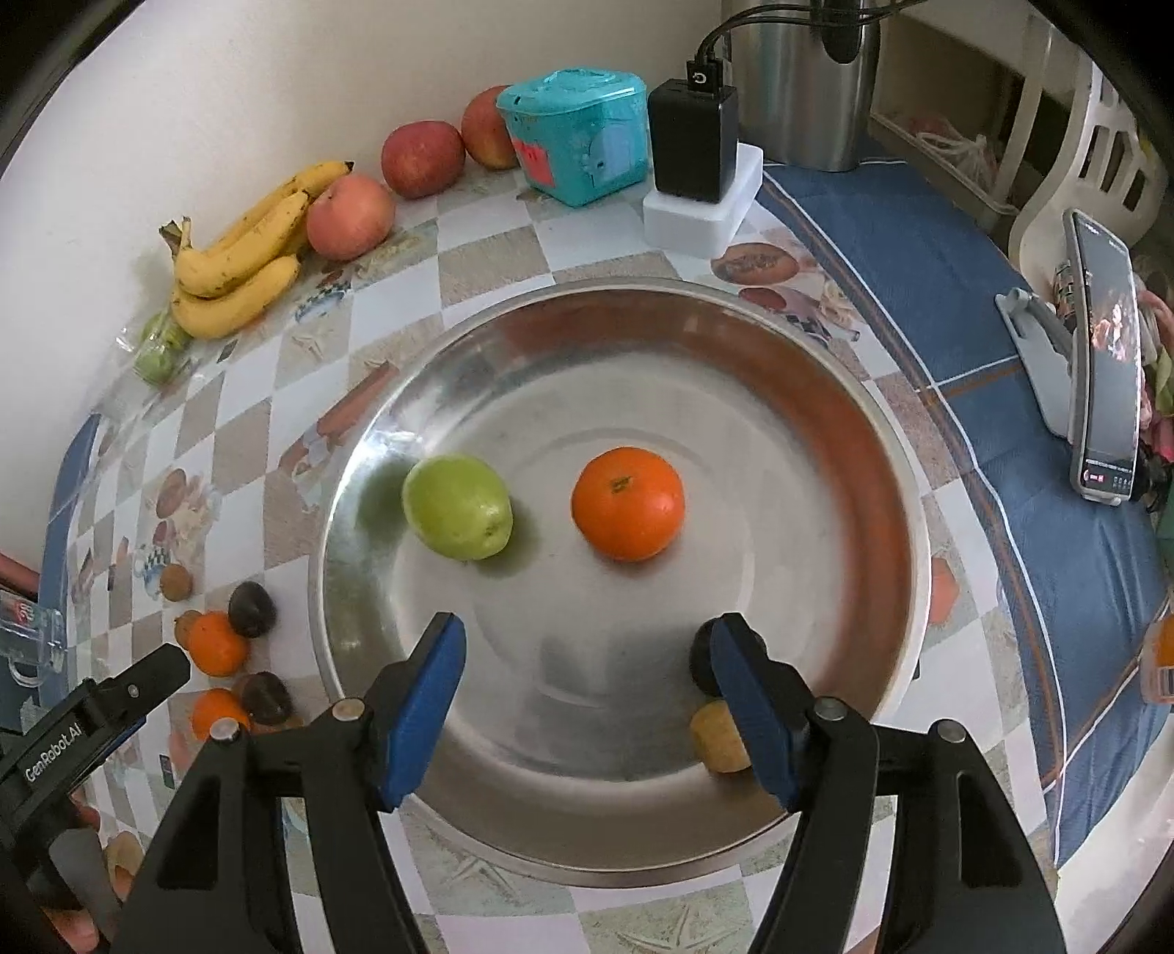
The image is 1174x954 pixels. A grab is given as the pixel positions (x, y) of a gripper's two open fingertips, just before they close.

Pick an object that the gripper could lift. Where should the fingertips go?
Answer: [[425, 575], [513, 459]]

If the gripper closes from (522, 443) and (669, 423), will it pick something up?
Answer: No

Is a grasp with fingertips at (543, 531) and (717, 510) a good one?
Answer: Yes

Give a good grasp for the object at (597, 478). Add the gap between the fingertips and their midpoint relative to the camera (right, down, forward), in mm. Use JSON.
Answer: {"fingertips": [[550, 534], [708, 500]], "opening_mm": 62, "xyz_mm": [17, 5, 170]}

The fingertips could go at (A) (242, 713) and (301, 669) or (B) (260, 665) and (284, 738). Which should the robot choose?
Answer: B

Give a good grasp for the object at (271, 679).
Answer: [[268, 651], [278, 746]]

